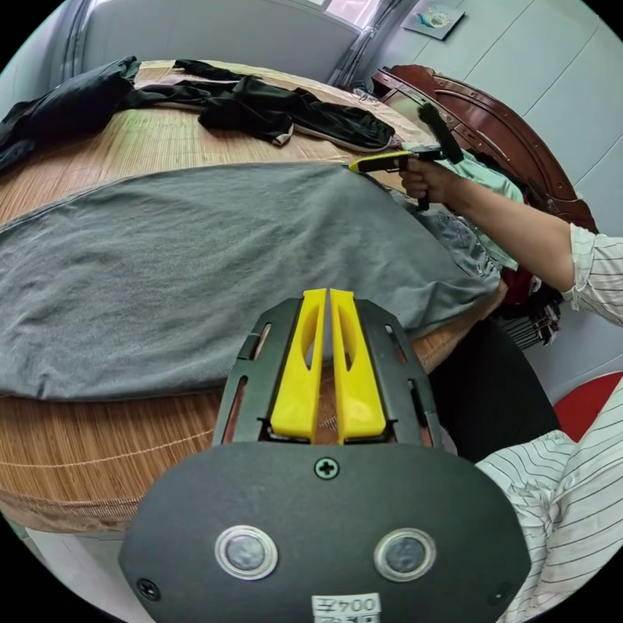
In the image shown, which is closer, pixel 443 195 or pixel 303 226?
pixel 303 226

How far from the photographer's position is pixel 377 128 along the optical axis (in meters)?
0.689

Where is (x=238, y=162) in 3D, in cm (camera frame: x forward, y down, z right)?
(33.4, -26.7, -13.8)

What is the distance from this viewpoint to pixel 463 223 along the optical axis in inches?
19.60

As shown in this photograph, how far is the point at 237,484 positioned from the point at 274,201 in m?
0.330

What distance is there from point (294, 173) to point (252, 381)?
1.254 feet

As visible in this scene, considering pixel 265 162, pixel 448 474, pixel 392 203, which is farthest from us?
pixel 392 203

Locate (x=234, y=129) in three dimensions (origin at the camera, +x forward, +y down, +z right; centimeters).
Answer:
(38.1, -40.8, -18.5)

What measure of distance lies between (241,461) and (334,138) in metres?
0.716

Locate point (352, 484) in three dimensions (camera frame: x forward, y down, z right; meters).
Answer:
(0.045, 0.043, 0.009)

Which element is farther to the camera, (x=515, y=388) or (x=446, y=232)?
(x=446, y=232)

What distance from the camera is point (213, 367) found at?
0.174 m

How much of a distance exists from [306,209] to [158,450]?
0.349 meters

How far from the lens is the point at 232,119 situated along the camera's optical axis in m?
0.357

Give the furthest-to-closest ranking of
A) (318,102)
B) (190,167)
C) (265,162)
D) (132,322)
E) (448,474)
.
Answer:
(318,102), (265,162), (190,167), (132,322), (448,474)

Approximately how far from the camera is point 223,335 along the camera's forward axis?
0.197 m

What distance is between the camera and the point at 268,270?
247 mm

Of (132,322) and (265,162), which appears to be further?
(265,162)

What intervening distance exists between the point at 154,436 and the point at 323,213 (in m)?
0.357

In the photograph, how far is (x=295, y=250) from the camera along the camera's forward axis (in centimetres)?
27.0

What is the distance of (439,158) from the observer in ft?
1.021

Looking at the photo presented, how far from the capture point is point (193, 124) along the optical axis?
0.344 m

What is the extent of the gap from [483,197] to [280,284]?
0.399 meters
